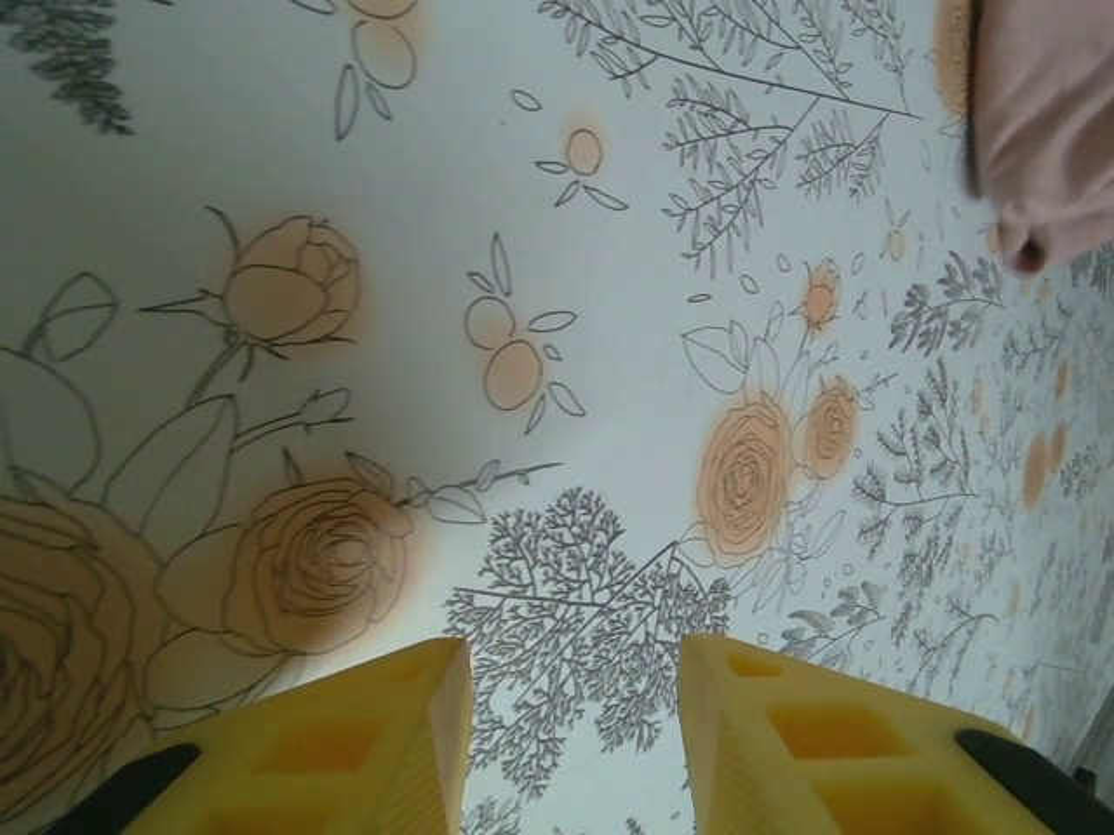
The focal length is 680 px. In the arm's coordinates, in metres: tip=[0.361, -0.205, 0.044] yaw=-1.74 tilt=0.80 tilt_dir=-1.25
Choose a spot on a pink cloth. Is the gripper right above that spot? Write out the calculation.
Pink cloth: at (1041, 94)
Going straight down, the gripper lands at: (461, 609)
Error right in the picture ≈ 0.233 m
Error up in the picture ≈ 0.131 m
Picture right, in the arm's axes = (cos(yaw), sin(yaw)) = (cos(-1.74), sin(-1.74)) = (-0.168, -0.986)
Picture up, in the arm's axes = (-sin(yaw), cos(yaw)) = (0.986, -0.168)
Move = error right · picture right + error up · picture up = 0.233 · (-0.168, -0.986) + 0.131 · (0.986, -0.168) = (0.090, -0.252) m
New position = tip + move = (0.361, -0.205) + (0.090, -0.252) = (0.451, -0.457) m
Distance to move = √(0.090² + (-0.252)²) = 0.268 m
Lined up (within 0.02 m)? 0.268 ≥ 0.02, so no
